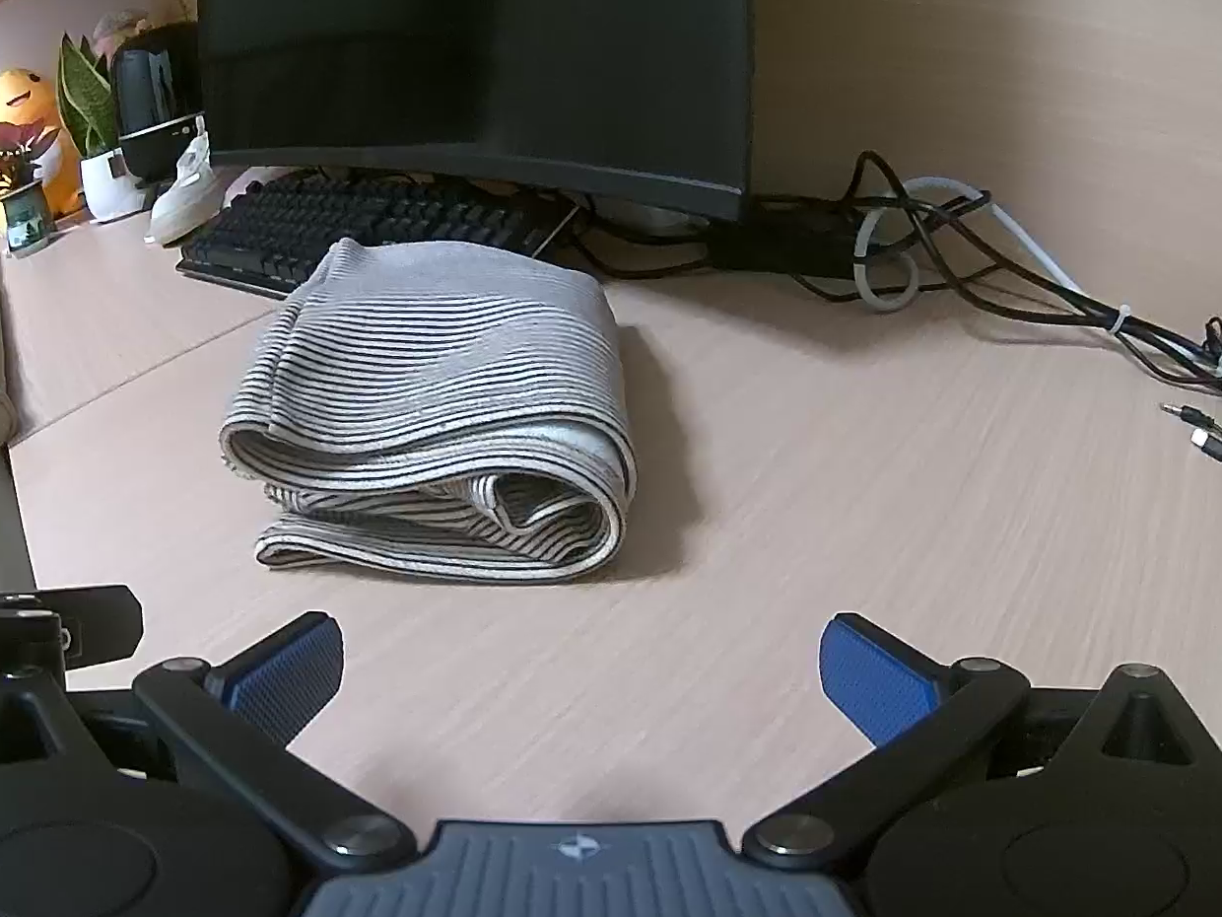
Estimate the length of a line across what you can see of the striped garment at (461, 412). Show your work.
Real size ≈ 14.5 cm
Edge pixels: (236, 395), (629, 425)
Apparent size = sqrt((629 - 236)^2 + (425 - 395)^2) = 394 px
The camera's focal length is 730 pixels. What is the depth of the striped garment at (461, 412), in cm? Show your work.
Depth = focal length * real size / apparent size = 730 * 14.5 / 394 = 26.9 cm
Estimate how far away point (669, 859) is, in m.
0.05
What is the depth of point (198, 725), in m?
0.07
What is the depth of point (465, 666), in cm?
24.2
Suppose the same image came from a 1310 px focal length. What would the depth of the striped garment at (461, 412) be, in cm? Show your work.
Depth = focal length * real size / apparent size = 1310 * 14.5 / 394 = 48.2 cm
